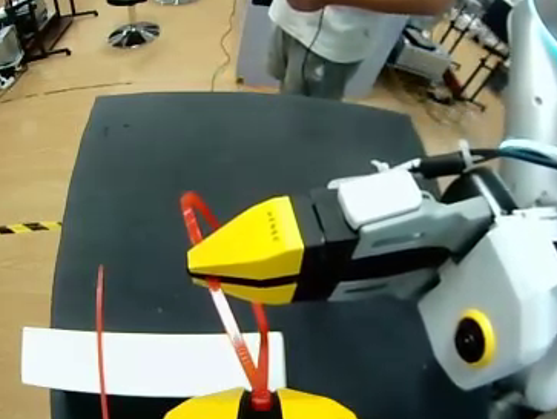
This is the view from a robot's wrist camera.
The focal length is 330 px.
Give the depth of the table at x=151, y=146 relative to the camera.
(1) 515 mm (2) 730 mm
1
What's the distance to point x=138, y=252 from the camera position?
(1) 254 mm (2) 423 mm
2
How much distance separates the camera from point x=135, y=324?
(1) 374 mm (2) 185 mm (3) 1533 mm (4) 757 mm
1
For point x=385, y=418 and point x=59, y=379, which is farther from the camera?
(1) point x=385, y=418 (2) point x=59, y=379
1
Estimate depth: point x=118, y=220.
(1) 783 mm (2) 439 mm
2
Tell me the depth offset from point x=339, y=126 to point x=23, y=407.
(1) 71 mm (2) 36 mm (3) 141 mm (4) 282 mm
3
